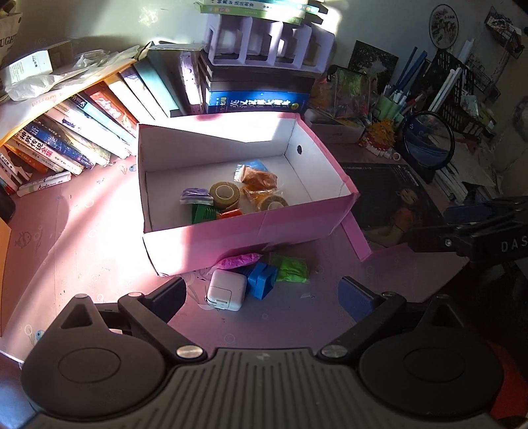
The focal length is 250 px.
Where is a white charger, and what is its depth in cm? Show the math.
Pixel: (226, 292)
Edge pixels: (222, 309), (231, 271)
Apparent size = sqrt((231 - 222)**2 + (309 - 271)**2) = 39 px
Actual size ~ 4.9 cm
Distance from the camera = focal length * actual size / apparent size = 250 * 4.9 / 39 = 31.4 cm
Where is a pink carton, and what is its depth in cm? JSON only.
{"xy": [193, 151], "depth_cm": 40.7}
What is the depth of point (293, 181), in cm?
46.4
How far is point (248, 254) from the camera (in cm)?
31.2
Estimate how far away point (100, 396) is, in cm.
3.6
